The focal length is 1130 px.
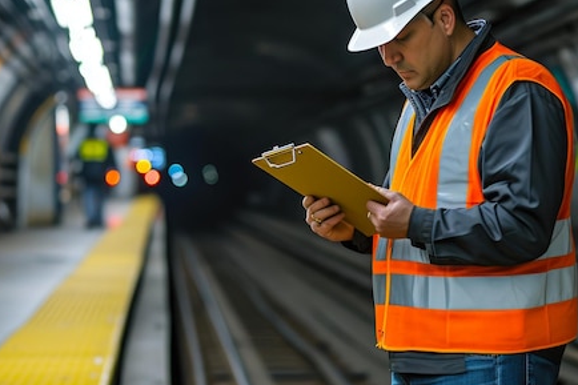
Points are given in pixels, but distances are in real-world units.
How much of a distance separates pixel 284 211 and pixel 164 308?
2253cm

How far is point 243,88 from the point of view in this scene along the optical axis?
86.4 ft

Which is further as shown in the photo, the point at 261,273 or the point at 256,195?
the point at 256,195

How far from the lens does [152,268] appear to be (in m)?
16.2

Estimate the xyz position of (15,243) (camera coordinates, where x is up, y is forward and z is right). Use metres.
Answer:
(-0.82, 18.34, -4.45)

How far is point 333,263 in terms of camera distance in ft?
67.1

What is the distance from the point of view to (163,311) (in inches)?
440

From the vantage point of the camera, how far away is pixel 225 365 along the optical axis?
11413 millimetres

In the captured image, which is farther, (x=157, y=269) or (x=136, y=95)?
(x=136, y=95)

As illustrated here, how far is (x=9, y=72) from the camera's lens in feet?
57.7

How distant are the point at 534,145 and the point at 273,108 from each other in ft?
99.3

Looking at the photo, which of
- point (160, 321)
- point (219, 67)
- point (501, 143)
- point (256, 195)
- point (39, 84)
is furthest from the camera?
point (256, 195)

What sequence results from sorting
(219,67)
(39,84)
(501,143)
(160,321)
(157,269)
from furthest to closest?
(219,67) > (39,84) > (157,269) > (160,321) > (501,143)

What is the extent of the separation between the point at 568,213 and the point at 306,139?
27.4 meters

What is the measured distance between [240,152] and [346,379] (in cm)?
3116

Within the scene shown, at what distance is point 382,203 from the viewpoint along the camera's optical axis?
2.52 meters

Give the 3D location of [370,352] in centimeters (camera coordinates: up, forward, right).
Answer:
(-168, 1182, 86)

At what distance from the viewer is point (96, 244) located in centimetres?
1733

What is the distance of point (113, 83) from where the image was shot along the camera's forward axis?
2018cm

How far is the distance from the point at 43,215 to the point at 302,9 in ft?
26.0

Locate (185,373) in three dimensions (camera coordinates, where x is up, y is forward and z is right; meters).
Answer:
(-1.77, 10.98, -1.01)

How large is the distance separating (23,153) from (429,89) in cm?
1952

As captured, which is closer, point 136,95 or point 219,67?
point 136,95
